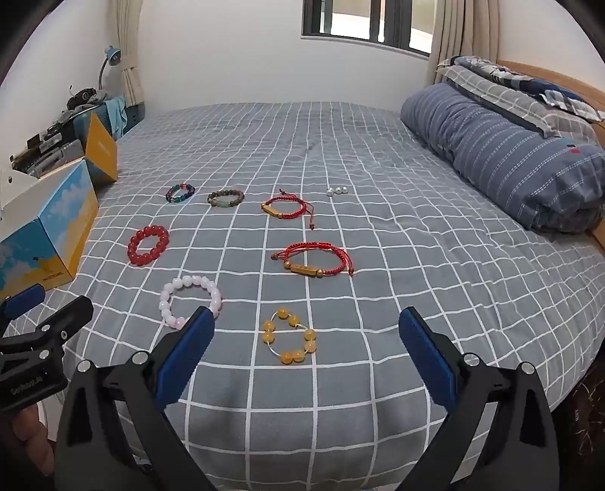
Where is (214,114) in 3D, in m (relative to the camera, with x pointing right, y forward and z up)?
(-0.447, 0.919, 0.628)

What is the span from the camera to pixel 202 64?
869mm

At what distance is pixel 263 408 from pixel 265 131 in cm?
84.0

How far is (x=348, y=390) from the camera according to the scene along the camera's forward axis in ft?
0.511

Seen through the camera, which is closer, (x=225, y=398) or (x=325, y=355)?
(x=225, y=398)

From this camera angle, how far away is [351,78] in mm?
956

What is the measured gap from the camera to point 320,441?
123 mm

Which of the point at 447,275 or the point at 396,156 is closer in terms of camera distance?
the point at 447,275

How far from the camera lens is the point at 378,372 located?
168mm

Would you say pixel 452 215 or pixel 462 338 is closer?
pixel 462 338

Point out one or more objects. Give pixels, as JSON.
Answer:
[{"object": "yellow-bead wire bracelet", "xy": [290, 337]}]

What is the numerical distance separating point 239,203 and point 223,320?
0.688 feet

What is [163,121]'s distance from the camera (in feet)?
2.989

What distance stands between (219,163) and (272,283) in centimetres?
41.5

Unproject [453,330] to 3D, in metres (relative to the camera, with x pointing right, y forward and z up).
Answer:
(0.150, 0.196, -0.088)

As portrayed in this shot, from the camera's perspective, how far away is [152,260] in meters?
0.255

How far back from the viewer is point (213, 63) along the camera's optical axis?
0.874 m

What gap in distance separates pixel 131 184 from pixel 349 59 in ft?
3.669
